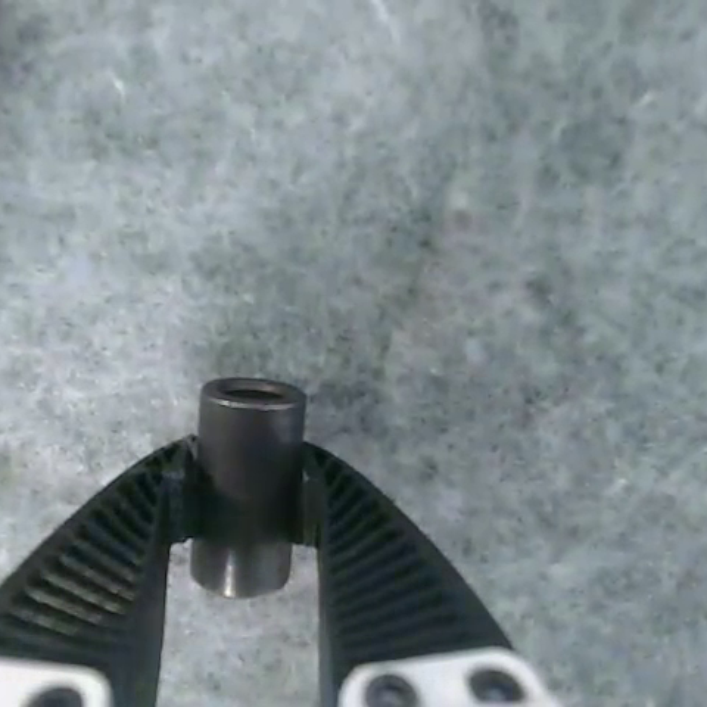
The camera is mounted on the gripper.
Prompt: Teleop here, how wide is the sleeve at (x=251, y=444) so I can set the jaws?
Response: 1.8 cm

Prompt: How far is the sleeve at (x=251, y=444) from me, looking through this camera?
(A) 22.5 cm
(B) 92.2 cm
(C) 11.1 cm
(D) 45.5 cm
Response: (C) 11.1 cm

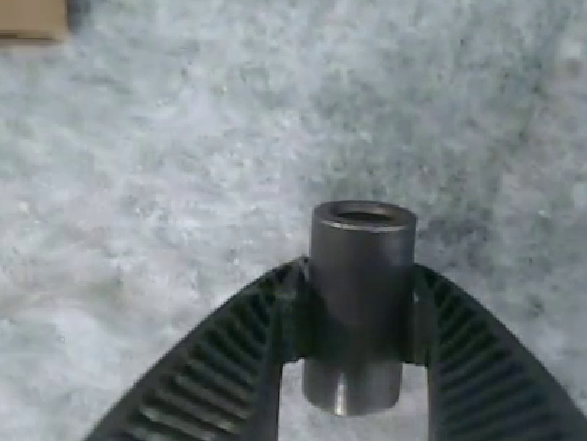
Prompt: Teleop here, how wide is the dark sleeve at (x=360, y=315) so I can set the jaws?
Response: 1.8 cm

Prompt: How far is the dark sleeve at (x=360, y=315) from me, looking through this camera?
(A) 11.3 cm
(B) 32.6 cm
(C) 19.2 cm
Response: (A) 11.3 cm

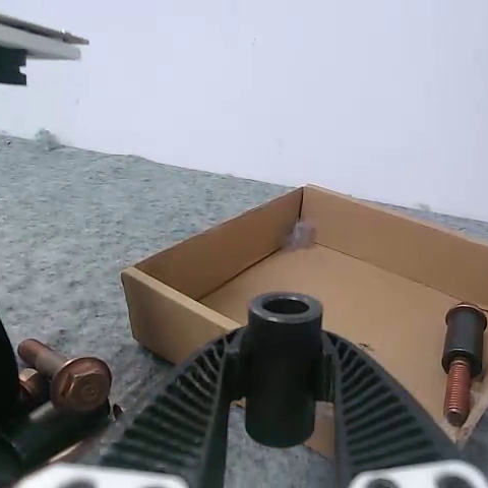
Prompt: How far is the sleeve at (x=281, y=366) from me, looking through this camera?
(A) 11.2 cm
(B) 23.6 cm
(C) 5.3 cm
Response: (A) 11.2 cm

